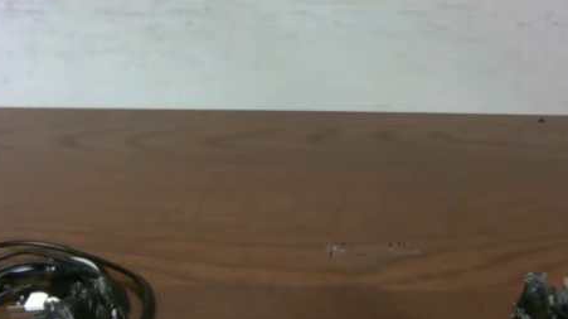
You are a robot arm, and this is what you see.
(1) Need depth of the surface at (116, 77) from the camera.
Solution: 61.4 cm.
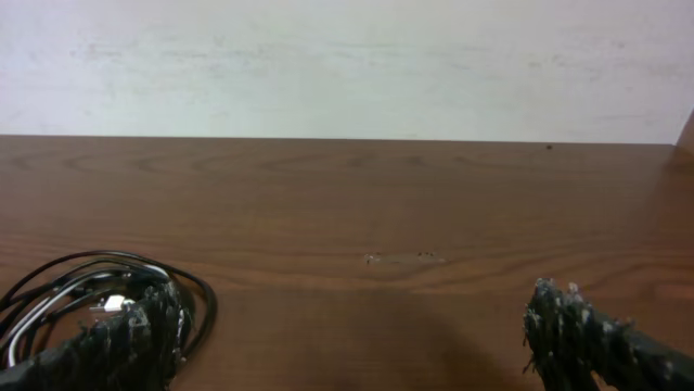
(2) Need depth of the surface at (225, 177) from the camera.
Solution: 50.0 cm.
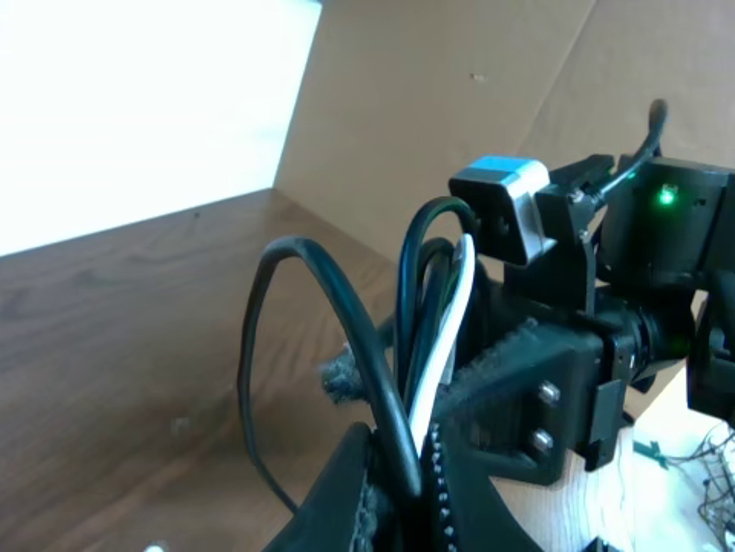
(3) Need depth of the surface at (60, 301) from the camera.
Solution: 57.8 cm.
